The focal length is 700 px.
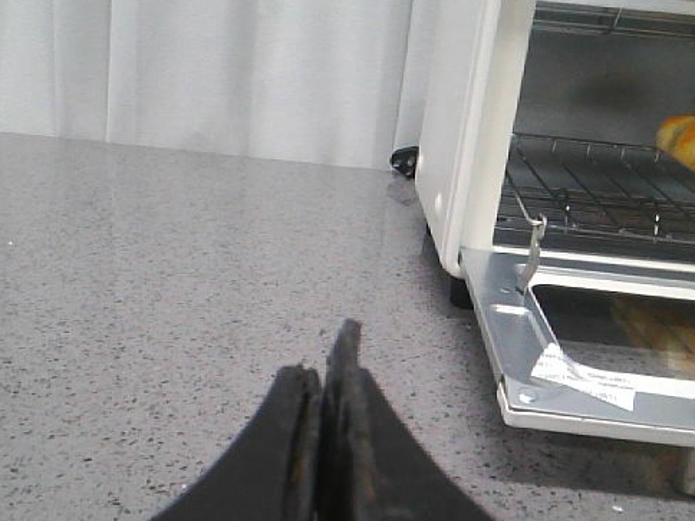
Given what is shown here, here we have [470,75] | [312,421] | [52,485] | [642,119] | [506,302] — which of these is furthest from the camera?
[642,119]

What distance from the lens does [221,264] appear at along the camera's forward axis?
0.462 meters

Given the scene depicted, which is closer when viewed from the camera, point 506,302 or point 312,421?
point 312,421

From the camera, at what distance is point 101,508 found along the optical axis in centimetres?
23.7

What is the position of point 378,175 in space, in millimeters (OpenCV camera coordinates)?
(33, -91, 758)

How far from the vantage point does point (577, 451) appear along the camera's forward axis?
0.299 metres

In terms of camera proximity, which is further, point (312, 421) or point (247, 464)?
point (312, 421)

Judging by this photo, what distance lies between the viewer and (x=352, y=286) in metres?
0.449

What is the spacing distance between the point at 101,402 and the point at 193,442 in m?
0.049

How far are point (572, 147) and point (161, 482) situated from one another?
500 mm

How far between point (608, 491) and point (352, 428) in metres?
0.216

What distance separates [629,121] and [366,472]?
0.610 meters

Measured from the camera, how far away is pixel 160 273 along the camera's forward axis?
1.437 feet

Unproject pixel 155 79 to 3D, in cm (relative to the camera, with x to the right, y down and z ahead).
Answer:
(-20.2, -19.0, 73.8)

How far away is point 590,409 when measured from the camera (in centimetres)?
26.4

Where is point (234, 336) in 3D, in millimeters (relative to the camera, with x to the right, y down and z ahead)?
(-59, 40, 366)

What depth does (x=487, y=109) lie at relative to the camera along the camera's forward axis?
37.3 centimetres

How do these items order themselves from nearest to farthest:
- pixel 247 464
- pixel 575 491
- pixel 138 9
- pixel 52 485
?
1. pixel 247 464
2. pixel 52 485
3. pixel 575 491
4. pixel 138 9

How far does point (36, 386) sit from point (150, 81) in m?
0.504

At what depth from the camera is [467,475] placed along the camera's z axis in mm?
275

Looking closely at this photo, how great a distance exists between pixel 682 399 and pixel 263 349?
18.9 cm

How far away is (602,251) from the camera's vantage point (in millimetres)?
423

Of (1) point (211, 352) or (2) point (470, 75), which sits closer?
(1) point (211, 352)
